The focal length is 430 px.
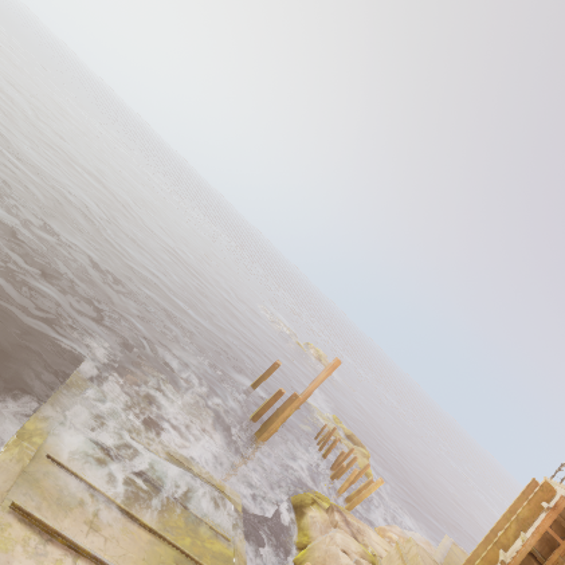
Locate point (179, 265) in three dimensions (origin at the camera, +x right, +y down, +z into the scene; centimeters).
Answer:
(-971, -201, 4350)

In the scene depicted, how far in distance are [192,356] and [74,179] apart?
865 inches

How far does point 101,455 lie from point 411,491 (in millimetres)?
37618

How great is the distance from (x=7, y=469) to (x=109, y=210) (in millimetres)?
32667

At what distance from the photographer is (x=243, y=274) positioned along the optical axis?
260 ft

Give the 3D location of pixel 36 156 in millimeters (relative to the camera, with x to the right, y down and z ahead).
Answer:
(-18782, -10080, 35197)

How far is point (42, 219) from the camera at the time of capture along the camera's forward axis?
25470mm

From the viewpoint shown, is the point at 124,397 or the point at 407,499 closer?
the point at 124,397

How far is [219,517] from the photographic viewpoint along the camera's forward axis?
14.4m

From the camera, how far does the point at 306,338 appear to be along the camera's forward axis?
75091mm

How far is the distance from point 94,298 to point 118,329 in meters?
2.13

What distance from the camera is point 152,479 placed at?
528 inches

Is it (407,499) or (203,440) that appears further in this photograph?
(407,499)

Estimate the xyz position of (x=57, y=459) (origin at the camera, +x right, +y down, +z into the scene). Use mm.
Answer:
(-5012, 3921, 11107)

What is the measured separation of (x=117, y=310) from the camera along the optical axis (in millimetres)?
23360

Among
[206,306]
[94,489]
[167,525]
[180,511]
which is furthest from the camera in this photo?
[206,306]

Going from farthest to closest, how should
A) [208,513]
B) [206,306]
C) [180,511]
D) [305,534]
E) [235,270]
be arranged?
[235,270], [206,306], [305,534], [208,513], [180,511]

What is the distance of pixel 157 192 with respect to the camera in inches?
3073

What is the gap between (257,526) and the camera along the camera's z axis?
56.9 ft

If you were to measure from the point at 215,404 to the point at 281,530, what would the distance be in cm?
748

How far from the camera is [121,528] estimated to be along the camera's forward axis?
11.1 m

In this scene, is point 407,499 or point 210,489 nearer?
point 210,489

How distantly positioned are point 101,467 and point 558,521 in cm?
1343
